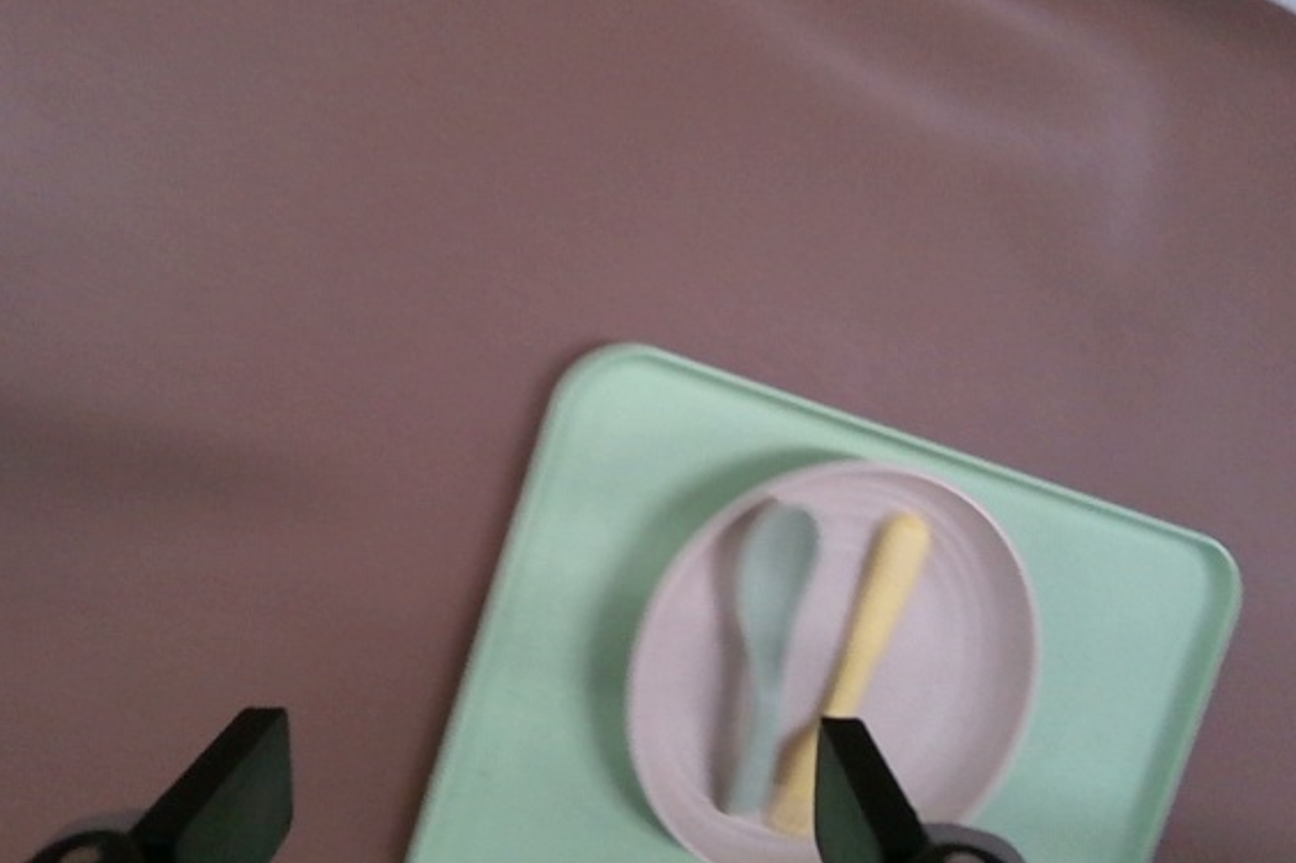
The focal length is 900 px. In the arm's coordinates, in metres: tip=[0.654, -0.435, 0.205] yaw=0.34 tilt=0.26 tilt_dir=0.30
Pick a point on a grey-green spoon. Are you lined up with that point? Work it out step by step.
Grey-green spoon: at (779, 546)
Spot straight below the gripper: (454, 536)
Error right in the picture ≈ 0.134 m
Error up in the picture ≈ -0.009 m
Picture right, in the arm's axes = (cos(yaw), sin(yaw)) = (cos(0.34), sin(0.34)) = (0.943, 0.333)
Picture up, in the arm's axes = (-sin(yaw), cos(yaw)) = (-0.333, 0.943)
Move = error right × picture right + error up × picture up = 0.134 × (0.943, 0.333) + (-0.009) × (-0.333, 0.943) = (0.129, 0.036) m
New position = tip + move = (0.654, -0.435) + (0.129, 0.036) = (0.783, -0.399) m
Distance to move = √(0.129² + 0.036²) = 0.134 m
Lined up (within 0.02 m)? 0.134 ≥ 0.02, so no
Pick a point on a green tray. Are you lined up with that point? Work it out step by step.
Green tray: at (539, 854)
Spot straight below the gripper: (454, 536)
Error right in the picture ≈ 0.031 m
Error up in the picture ≈ -0.143 m
Picture right, in the arm's axes = (cos(yaw), sin(yaw)) = (cos(0.34), sin(0.34)) = (0.943, 0.333)
Picture up, in the arm's axes = (-sin(yaw), cos(yaw)) = (-0.333, 0.943)
Move = error right × picture right + error up × picture up = 0.031 × (0.943, 0.333) + (-0.143) × (-0.333, 0.943) = (0.077, -0.125) m
New position = tip + move = (0.654, -0.435) + (0.077, -0.125) = (0.731, -0.560) m
Distance to move = √(0.077² + (-0.125)²) = 0.147 m
Lined up (within 0.02 m)? 0.147 ≥ 0.02, so no
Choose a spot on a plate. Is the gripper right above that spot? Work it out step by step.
Plate: at (949, 700)
Spot straight below the gripper: (454, 536)
Error right in the picture ≈ 0.231 m
Error up in the picture ≈ -0.097 m
Picture right, in the arm's axes = (cos(yaw), sin(yaw)) = (cos(0.34), sin(0.34)) = (0.943, 0.333)
Picture up, in the arm's axes = (-sin(yaw), cos(yaw)) = (-0.333, 0.943)
Move = error right × picture right + error up × picture up = 0.231 × (0.943, 0.333) + (-0.097) × (-0.333, 0.943) = (0.250, -0.015) m
New position = tip + move = (0.654, -0.435) + (0.250, -0.015) = (0.904, -0.450) m
Distance to move = √(0.250² + (-0.015)²) = 0.250 m
Lined up (within 0.02 m)? 0.250 ≥ 0.02, so no
